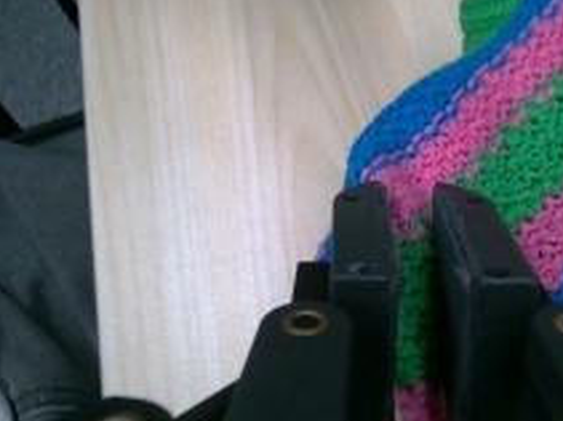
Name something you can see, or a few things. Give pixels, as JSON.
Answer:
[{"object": "knit", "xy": [414, 267]}]

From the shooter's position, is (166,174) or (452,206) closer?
(452,206)

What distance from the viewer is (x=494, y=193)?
98 millimetres

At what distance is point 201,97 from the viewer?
190 millimetres

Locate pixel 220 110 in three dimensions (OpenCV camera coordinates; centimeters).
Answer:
(-1.9, -3.2, 18.7)

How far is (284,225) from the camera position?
166 millimetres

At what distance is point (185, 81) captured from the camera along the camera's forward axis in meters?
0.194

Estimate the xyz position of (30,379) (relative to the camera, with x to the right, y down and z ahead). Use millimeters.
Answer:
(-104, 71, 260)

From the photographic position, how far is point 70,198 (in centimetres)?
29.0

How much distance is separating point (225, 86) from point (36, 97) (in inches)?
39.43

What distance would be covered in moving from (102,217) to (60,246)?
0.114 m

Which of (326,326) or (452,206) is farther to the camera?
(452,206)

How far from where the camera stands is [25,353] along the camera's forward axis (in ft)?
0.874

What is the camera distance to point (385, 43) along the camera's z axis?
179 mm

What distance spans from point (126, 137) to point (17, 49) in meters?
1.083

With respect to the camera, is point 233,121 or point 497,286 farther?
point 233,121

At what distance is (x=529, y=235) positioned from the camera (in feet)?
0.313

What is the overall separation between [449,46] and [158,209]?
10.2cm
